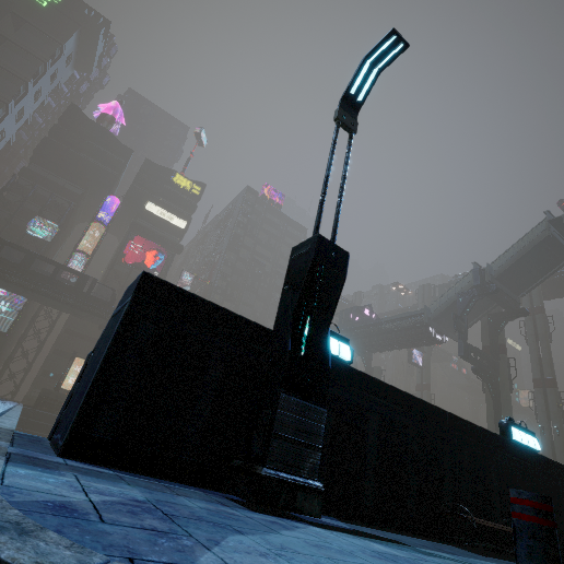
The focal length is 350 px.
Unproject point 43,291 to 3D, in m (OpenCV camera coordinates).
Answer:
(-27.52, 0.96, 39.07)

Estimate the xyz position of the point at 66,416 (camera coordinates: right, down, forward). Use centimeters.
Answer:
(-239, 148, 382)

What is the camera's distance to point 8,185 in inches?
1847

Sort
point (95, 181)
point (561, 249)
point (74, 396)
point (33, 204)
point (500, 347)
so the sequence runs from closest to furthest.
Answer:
point (74, 396)
point (561, 249)
point (500, 347)
point (33, 204)
point (95, 181)

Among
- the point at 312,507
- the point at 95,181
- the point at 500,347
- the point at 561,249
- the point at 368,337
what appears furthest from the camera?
the point at 95,181

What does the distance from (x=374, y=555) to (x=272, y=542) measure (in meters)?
0.97

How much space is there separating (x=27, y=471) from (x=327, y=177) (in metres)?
4.72

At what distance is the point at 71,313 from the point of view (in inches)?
1702

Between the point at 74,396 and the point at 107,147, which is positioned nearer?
the point at 74,396

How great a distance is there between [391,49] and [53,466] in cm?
717

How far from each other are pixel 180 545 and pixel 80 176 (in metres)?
64.6

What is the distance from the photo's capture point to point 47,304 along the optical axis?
138 ft

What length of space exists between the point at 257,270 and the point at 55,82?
5701cm

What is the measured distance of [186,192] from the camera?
65451 mm

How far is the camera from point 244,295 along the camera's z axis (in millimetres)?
65701

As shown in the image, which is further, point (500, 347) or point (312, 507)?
point (500, 347)

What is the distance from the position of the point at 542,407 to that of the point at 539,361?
5167 millimetres

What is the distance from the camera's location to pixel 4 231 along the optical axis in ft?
156

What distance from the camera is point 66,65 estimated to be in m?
69.7

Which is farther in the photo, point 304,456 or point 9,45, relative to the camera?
point 9,45

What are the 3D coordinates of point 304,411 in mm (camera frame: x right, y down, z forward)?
(223, 1329, 3696)

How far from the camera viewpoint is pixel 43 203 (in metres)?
51.0

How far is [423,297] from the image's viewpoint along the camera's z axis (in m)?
60.2
